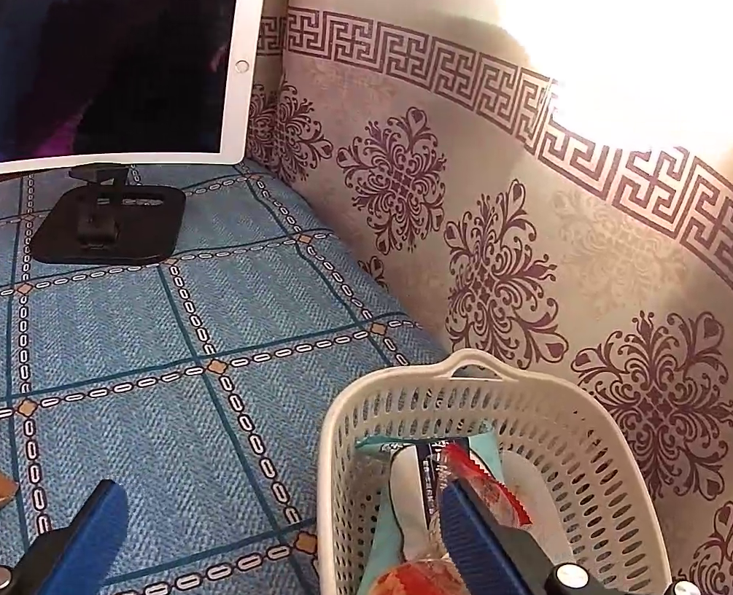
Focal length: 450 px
Input: Quick one: depth of the surface at (319, 133)? Roughly is fine.
Output: 44 cm.
Input: Identify whichever of the surface at (365, 470) and the surface at (365, 574) lies farther from the camera.
Output: The surface at (365, 470).
Input: 20 cm: is the surface at (207, 288) farther than that from the camera? Reply YES or NO.
Output: YES.
Input: the depth at the surface at (491, 560)? Roughly is fine.
Output: 8 cm.
Input: depth of the surface at (485, 453)
Roughly is fine.
Output: 20 cm.
Input: Estimate the camera's range to the surface at (176, 135). Roughly is fine.
Output: 31 cm.
Input: Estimate how far the surface at (485, 453) lies from the surface at (365, 470) in the physical scene. Roughly is fine.
Output: 6 cm.
Input: What's the distance between the surface at (365, 574) and the surface at (319, 133)? Roughly is fine.
Output: 40 cm.
